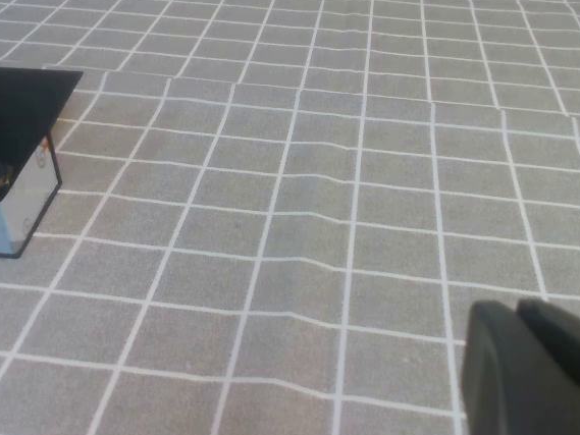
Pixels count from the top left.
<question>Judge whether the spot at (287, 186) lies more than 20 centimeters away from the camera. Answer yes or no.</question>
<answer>Yes.</answer>
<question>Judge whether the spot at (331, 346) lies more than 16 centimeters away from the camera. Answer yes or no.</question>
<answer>Yes.</answer>
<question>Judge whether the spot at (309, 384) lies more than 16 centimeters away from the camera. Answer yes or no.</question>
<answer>Yes.</answer>
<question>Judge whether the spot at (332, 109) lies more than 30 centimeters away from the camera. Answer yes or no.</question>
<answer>Yes.</answer>
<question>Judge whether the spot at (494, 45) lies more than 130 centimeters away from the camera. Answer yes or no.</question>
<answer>No.</answer>
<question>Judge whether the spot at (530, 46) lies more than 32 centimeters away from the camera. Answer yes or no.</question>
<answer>Yes.</answer>
